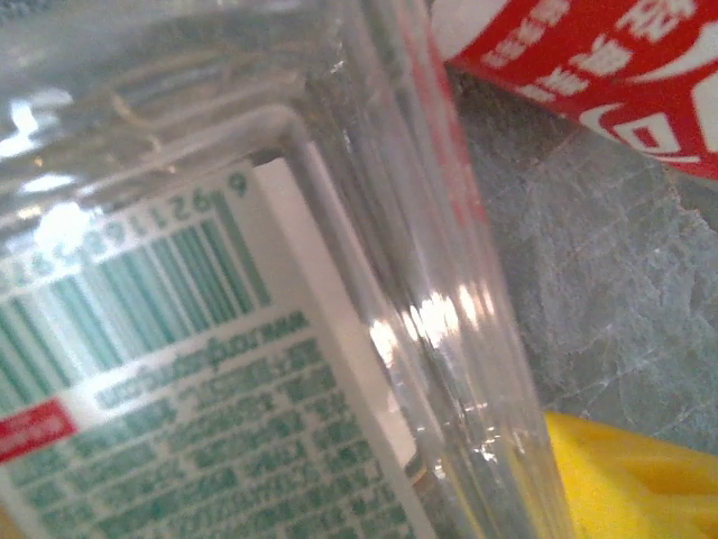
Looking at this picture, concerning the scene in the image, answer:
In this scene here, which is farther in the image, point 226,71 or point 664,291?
point 664,291

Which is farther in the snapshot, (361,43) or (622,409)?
(622,409)

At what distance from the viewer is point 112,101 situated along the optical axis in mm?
79

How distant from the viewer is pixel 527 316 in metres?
0.099

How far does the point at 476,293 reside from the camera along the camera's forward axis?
9.6cm

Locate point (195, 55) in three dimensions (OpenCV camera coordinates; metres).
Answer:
(-0.030, -0.038, 0.079)

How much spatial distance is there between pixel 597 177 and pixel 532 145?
0.056 feet

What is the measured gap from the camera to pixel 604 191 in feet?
0.312

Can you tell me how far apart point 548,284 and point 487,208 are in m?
0.023

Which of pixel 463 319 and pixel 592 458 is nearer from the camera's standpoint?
pixel 592 458

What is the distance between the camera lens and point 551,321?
101 mm

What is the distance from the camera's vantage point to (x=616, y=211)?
0.097m

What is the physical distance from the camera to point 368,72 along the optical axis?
0.083 m

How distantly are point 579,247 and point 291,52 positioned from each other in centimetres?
7.3

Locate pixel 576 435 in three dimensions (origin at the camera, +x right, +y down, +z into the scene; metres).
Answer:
(0.038, 0.030, 0.078)

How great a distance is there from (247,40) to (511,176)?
2.28 inches

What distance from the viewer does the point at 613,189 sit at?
9.5 cm
